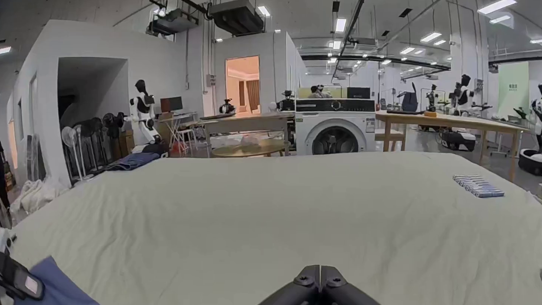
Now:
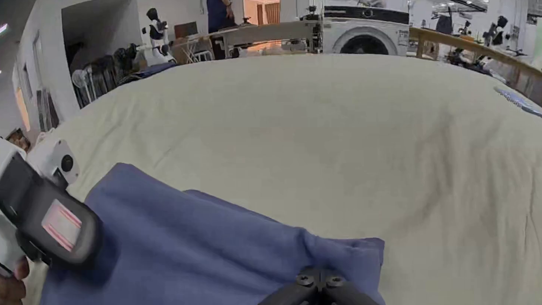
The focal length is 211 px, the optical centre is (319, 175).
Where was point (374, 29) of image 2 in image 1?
[343, 120]
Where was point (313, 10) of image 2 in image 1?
[288, 94]
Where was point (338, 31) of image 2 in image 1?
[310, 124]
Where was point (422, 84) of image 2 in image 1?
[379, 201]
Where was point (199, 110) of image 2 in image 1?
[183, 244]
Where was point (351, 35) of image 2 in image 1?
[322, 127]
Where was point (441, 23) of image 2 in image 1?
[407, 100]
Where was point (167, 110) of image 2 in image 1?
[155, 235]
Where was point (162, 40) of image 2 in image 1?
[148, 114]
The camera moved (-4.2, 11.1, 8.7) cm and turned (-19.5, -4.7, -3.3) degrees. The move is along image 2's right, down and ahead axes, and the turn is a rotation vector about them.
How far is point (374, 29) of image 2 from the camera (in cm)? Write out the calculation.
Same point in image 1: (343, 120)
Lens distortion: too large to triangulate
Depth ≈ 114.3 cm
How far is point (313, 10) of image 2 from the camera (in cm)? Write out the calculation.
Same point in image 1: (288, 94)
Lens distortion: too large to triangulate
Depth ≈ 219.9 cm
